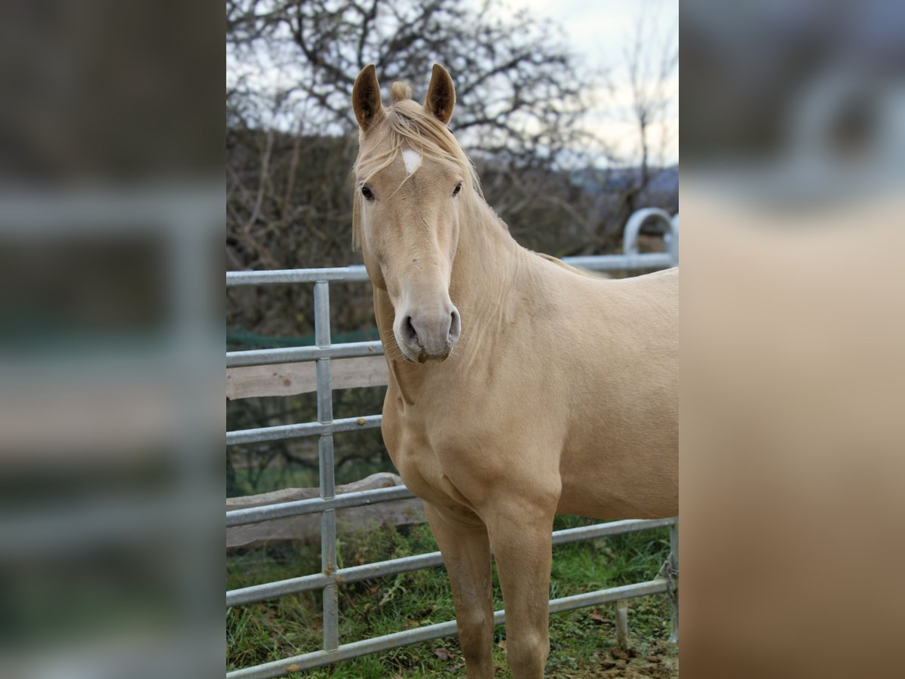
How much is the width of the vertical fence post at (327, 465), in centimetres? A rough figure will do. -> around 5 centimetres
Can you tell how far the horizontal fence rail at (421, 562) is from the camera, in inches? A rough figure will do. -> around 199 inches
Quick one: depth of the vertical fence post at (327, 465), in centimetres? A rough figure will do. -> around 482 centimetres
